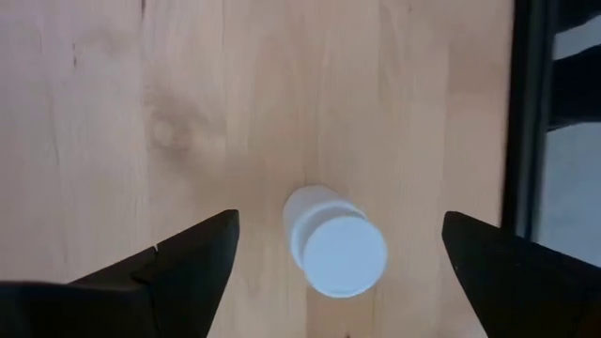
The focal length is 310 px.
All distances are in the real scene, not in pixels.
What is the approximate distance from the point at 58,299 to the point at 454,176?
187 mm

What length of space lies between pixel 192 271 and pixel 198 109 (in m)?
0.095

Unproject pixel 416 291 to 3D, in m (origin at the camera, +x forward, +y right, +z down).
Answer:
(0.176, 0.066, 0.069)

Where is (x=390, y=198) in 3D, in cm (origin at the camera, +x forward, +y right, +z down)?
(17.2, 4.9, 1.5)

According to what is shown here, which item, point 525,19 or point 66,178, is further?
point 525,19

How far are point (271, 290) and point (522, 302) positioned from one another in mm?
119

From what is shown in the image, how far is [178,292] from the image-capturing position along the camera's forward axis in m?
0.075

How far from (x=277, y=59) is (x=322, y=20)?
0.035 m

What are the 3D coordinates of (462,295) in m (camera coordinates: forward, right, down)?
(0.183, 0.097, 0.074)

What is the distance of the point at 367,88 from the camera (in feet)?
0.560

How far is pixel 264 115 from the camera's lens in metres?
0.159

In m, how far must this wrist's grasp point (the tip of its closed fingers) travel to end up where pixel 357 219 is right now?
0.011

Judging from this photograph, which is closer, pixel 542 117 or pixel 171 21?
pixel 171 21

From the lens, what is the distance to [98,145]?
0.143 metres

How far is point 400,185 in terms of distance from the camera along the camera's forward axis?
0.174 meters

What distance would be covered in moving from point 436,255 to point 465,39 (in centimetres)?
13.2

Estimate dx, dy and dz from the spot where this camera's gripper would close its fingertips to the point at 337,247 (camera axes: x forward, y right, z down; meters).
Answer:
(0.003, 0.003, 0.009)

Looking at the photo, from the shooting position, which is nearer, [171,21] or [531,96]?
[171,21]

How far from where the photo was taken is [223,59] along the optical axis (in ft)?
0.509

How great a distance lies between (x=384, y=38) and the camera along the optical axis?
17.4cm

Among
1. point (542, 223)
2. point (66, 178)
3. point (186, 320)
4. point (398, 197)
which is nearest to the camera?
point (186, 320)

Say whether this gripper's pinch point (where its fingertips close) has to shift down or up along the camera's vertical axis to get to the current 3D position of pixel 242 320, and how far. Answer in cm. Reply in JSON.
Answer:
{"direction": "down", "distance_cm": 5.8}

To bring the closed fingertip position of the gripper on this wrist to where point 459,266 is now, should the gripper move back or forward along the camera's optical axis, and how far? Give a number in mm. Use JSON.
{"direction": "back", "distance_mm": 21}

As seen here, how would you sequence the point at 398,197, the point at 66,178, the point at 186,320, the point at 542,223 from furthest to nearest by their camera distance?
the point at 542,223 > the point at 398,197 > the point at 66,178 > the point at 186,320

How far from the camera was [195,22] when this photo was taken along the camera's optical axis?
6.01 inches

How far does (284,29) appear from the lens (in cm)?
16.2

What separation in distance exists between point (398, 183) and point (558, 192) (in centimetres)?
11.5
